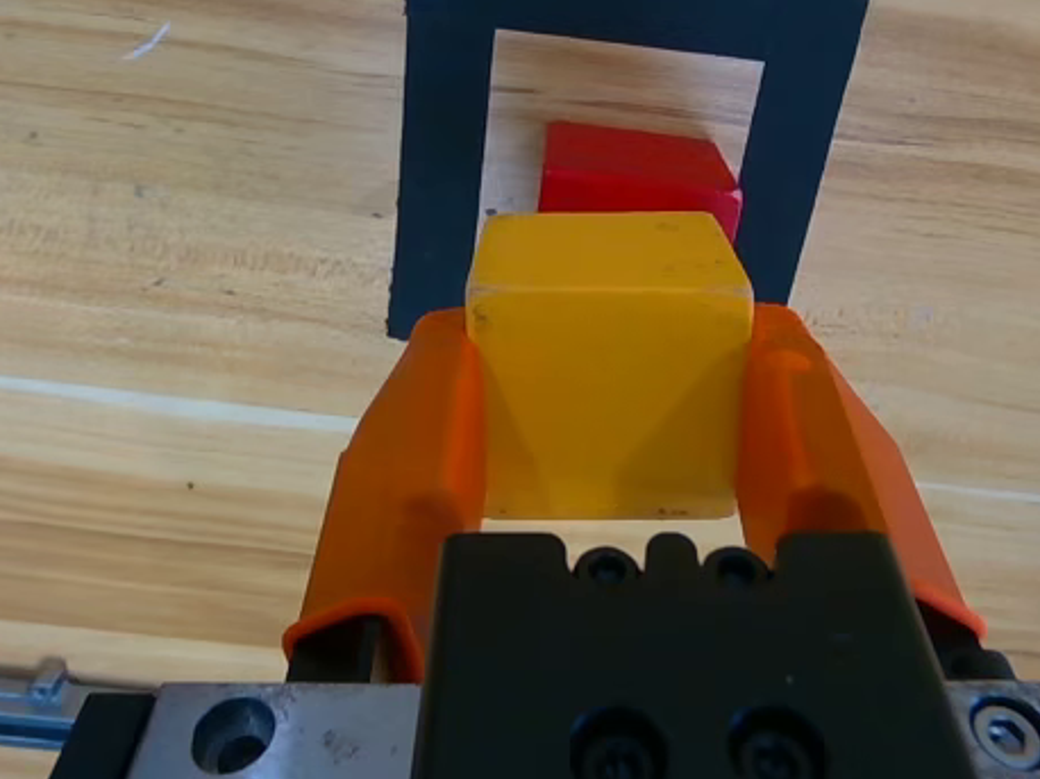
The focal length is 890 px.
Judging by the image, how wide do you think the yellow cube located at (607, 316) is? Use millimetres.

That'd be about 38 mm.

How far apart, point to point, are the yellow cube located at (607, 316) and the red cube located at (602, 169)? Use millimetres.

About 58 mm.

